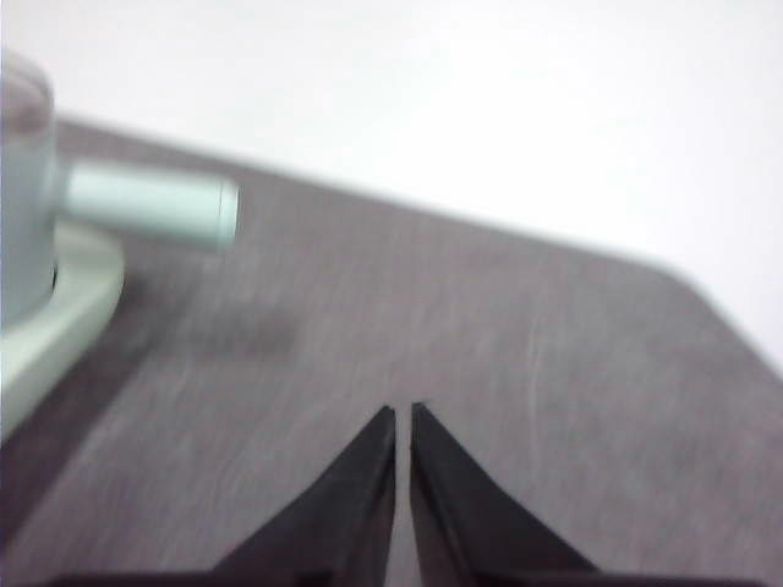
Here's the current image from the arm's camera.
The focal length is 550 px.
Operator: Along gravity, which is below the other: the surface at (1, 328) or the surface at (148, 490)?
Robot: the surface at (148, 490)
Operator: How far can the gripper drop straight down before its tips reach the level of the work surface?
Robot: about 14.8 cm
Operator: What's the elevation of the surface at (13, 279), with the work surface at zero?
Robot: about 8.0 cm
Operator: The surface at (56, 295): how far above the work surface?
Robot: about 5.7 cm
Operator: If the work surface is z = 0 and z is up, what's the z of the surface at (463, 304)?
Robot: about 0.0 cm
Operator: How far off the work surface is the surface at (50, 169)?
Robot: about 12.4 cm
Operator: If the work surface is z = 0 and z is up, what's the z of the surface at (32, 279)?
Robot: about 7.4 cm
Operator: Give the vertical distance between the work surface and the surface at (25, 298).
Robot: about 6.7 cm
